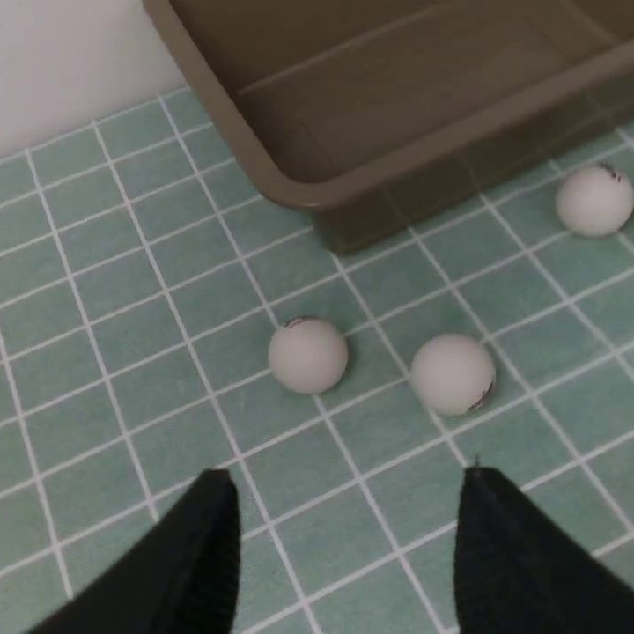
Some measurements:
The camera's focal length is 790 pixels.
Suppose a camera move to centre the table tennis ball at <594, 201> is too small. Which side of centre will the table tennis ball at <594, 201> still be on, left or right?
Right
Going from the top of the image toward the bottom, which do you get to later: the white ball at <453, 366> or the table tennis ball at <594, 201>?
The white ball
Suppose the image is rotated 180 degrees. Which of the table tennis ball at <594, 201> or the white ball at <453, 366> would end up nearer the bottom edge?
The table tennis ball
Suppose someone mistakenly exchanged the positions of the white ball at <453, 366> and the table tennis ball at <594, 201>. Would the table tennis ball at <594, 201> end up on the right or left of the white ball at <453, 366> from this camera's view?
Left
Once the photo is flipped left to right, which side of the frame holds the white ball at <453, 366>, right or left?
Left
